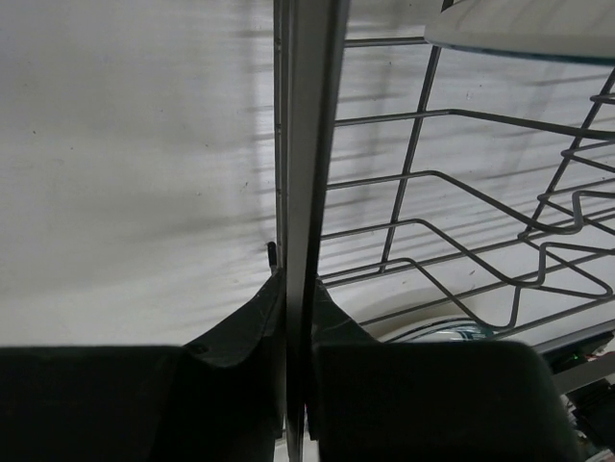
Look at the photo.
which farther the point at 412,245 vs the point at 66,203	The point at 412,245.
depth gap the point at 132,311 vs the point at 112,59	7.9 centimetres.
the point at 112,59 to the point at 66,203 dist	6.2 centimetres.
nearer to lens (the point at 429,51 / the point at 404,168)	The point at 429,51.
